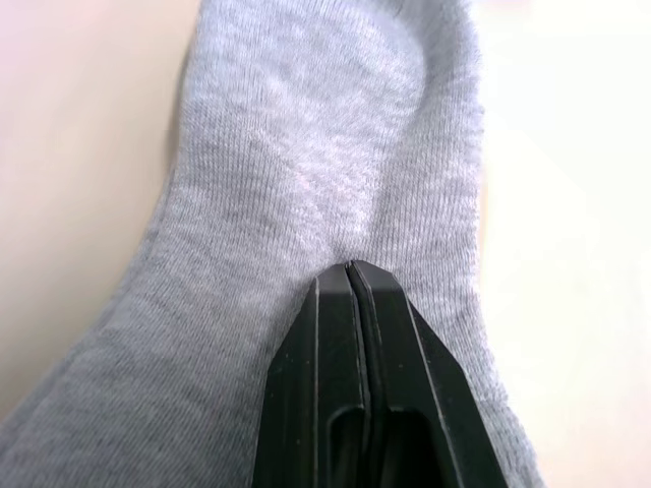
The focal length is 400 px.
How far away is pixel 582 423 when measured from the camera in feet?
0.295

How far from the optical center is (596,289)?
11.2cm

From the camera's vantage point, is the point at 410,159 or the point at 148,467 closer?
the point at 148,467

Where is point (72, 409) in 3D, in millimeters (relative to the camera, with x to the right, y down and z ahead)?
(-44, 29, 69)

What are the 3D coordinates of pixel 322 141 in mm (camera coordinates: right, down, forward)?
(0, -28, 109)

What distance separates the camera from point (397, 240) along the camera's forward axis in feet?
0.325

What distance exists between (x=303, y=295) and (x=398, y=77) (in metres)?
0.075

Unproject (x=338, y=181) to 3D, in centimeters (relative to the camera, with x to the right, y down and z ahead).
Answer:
(0.4, -1.6, 10.5)

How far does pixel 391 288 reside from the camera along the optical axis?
0.076 m

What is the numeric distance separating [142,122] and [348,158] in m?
0.057

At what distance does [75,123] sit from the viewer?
0.110 m

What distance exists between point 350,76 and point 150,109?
0.059m

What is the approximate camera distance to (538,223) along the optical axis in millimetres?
115

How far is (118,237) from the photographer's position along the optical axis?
0.300 feet

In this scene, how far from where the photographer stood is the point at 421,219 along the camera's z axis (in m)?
0.100

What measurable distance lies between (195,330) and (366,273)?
0.037 metres

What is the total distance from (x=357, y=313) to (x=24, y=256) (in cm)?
7.7

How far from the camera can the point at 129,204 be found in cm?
9.6

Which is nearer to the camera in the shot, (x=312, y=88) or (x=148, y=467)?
(x=148, y=467)

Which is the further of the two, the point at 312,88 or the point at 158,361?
the point at 312,88

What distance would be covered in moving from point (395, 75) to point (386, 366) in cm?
9.3
